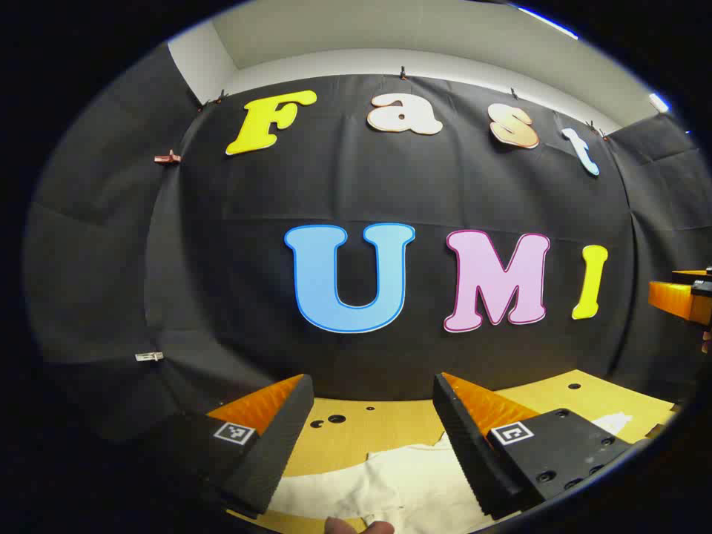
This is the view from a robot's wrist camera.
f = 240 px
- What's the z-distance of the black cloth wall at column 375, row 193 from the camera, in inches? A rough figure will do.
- approximately 24 inches
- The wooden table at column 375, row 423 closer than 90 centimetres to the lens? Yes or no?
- yes
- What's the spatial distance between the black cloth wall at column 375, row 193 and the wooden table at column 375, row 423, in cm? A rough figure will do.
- approximately 74 centimetres
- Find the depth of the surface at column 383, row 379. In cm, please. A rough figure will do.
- approximately 65 centimetres
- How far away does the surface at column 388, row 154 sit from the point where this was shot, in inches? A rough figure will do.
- approximately 24 inches
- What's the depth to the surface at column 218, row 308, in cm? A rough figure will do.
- approximately 63 centimetres
